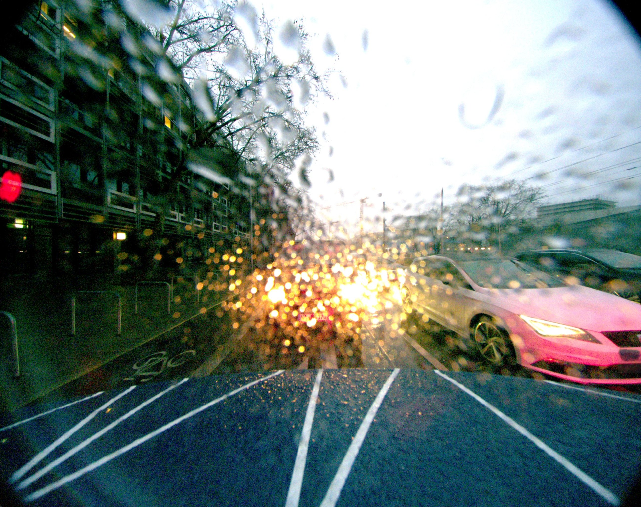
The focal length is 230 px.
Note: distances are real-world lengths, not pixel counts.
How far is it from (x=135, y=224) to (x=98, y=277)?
410 cm

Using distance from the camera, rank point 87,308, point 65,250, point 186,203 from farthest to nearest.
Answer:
point 186,203 > point 65,250 > point 87,308

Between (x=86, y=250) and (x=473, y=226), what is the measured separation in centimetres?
6848

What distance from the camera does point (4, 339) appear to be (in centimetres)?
448

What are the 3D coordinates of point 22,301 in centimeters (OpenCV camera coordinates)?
(-1025, 157, 771)

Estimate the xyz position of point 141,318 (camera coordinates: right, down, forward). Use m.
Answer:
(-4.80, 1.66, 5.98)

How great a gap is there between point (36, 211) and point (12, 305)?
18.1 ft

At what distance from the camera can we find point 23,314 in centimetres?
627

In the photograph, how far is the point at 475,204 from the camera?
5476 cm

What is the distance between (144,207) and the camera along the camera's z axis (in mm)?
18409

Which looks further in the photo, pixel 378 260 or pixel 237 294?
pixel 378 260

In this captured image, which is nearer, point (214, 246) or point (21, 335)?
point (21, 335)

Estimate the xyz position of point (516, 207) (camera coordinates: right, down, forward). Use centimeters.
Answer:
(5630, -1399, 6498)

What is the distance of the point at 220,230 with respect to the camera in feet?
100

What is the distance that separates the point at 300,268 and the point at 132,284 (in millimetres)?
10267

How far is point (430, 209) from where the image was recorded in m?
70.4

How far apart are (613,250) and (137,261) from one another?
60422 millimetres

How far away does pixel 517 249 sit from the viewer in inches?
1563

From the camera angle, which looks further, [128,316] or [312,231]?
[312,231]

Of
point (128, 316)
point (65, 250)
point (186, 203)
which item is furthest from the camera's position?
point (186, 203)

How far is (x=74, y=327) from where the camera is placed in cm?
520

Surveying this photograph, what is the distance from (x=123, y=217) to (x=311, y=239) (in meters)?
46.9

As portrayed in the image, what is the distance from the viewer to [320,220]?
61.9m
